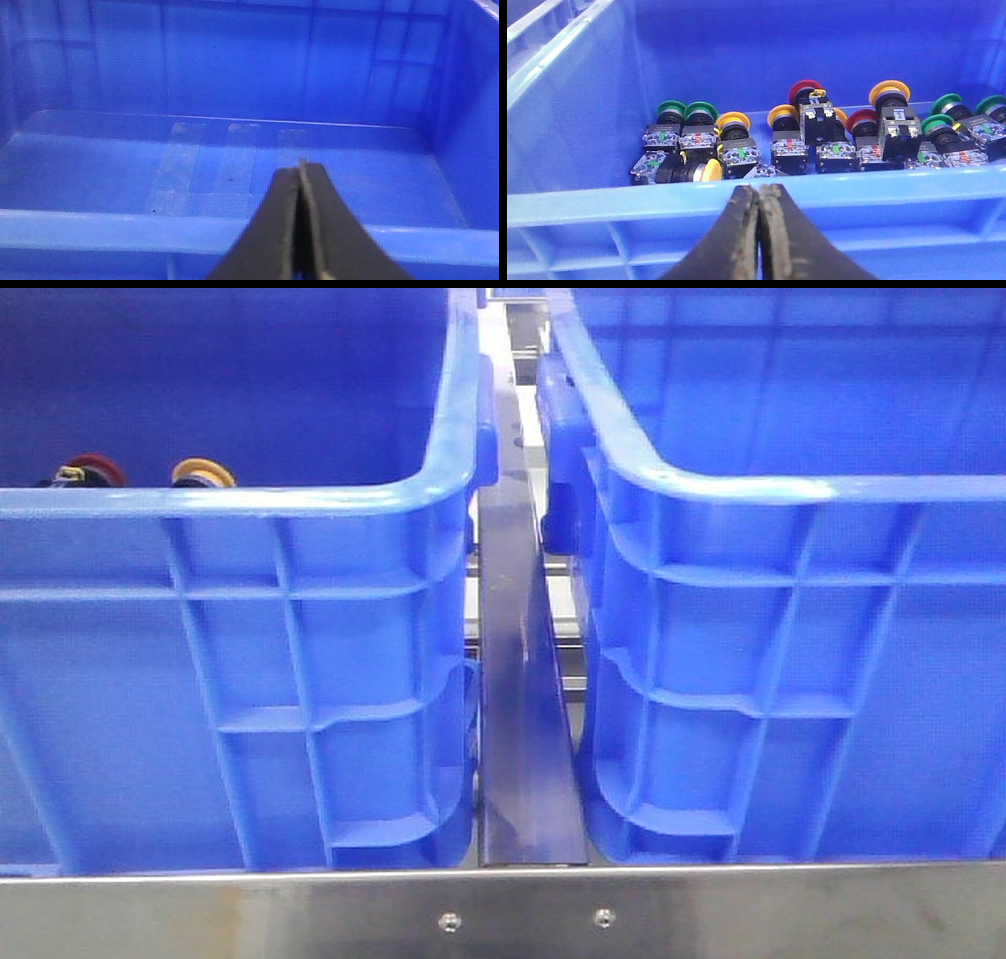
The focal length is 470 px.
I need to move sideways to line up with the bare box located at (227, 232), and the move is 0.9 inches left.
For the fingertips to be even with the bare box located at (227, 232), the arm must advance 1.1 inches.
